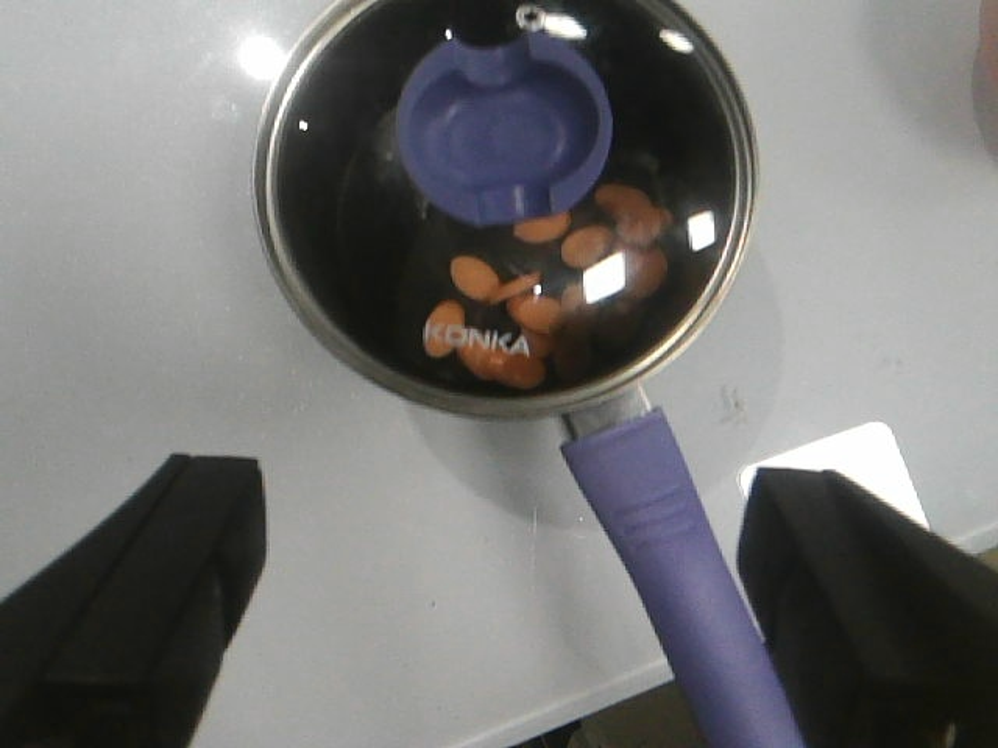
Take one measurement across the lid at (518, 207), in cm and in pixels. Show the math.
Physical size ~ 16.7 cm
Endpoints: (258, 207), (750, 207)
Size in the image = 750 - 258 = 492 px
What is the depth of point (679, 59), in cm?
26.6
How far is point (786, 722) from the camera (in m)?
0.23
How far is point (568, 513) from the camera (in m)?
0.34
